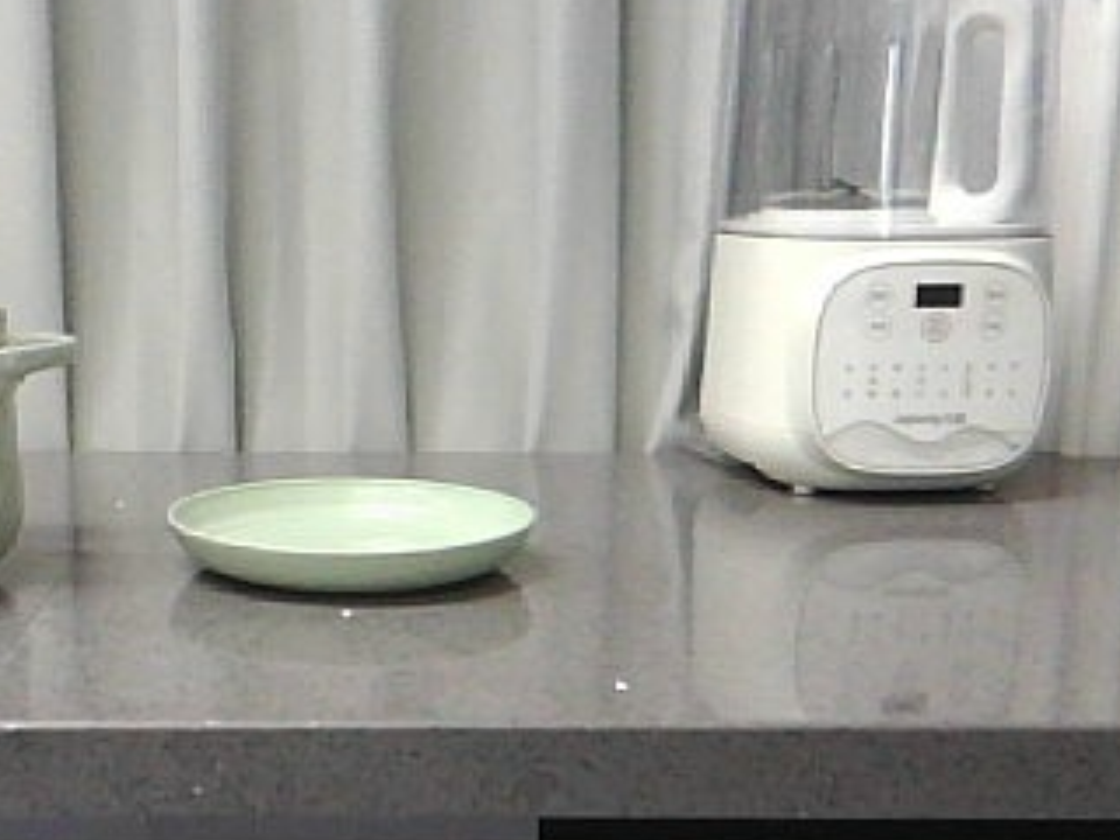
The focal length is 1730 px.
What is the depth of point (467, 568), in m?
0.863
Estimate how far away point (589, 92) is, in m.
1.230
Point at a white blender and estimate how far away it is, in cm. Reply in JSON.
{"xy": [873, 358], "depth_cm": 107.7}
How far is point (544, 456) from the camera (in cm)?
127.7
